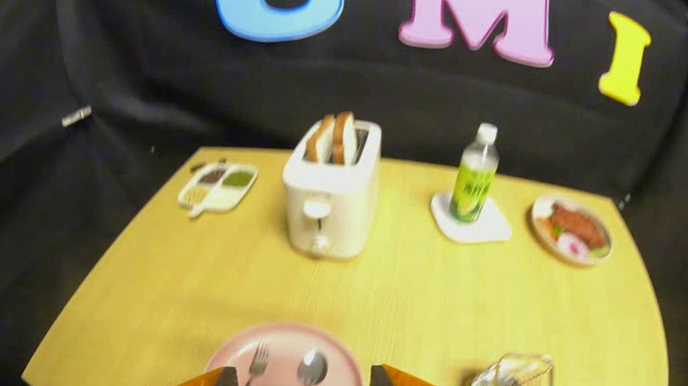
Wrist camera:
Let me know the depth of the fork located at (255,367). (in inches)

13.6 in.

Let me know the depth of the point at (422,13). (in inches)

22.4 in.

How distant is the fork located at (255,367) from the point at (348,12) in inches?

29.4 in.

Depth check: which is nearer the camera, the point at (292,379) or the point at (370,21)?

The point at (292,379).

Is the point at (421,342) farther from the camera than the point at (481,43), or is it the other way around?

The point at (481,43).

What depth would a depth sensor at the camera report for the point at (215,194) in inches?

26.1 in.

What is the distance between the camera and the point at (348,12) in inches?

23.3 in.

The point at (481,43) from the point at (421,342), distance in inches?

26.1 in.

